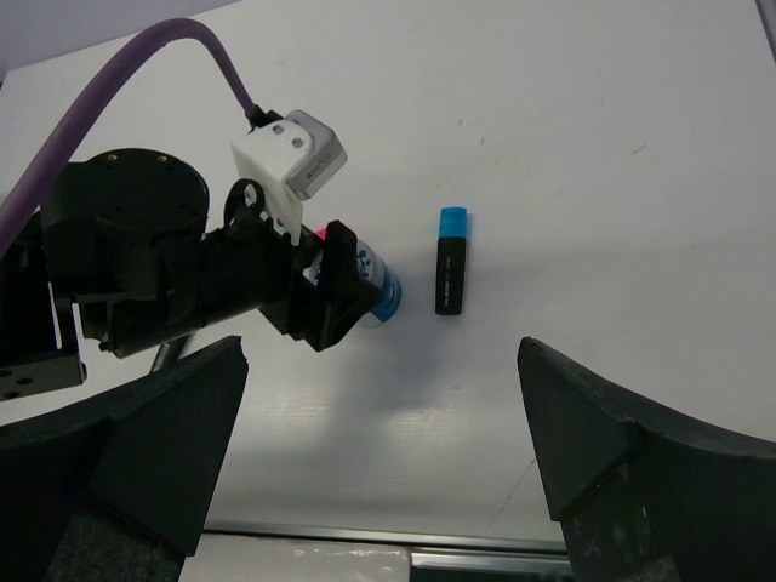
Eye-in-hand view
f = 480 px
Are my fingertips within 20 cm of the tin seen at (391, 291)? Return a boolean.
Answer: false
